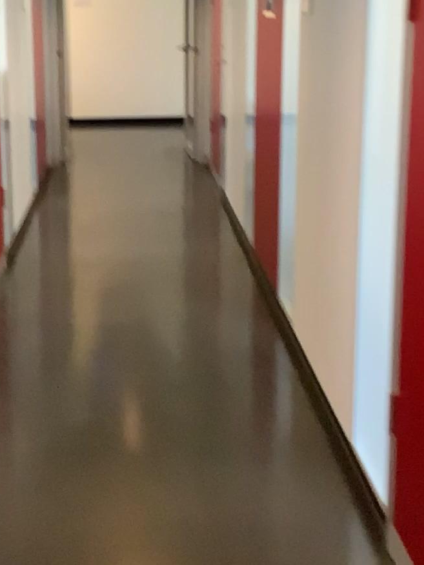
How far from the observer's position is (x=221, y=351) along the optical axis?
4548mm

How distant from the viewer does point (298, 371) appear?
434 cm

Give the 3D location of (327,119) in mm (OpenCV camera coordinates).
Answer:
(435, -616, 3898)

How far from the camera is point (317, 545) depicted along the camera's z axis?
3059 mm

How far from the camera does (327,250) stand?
3948mm

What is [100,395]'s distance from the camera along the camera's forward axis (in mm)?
4078

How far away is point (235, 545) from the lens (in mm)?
3044

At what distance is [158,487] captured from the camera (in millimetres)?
3372

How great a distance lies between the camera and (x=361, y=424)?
326cm

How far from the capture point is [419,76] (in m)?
2.37
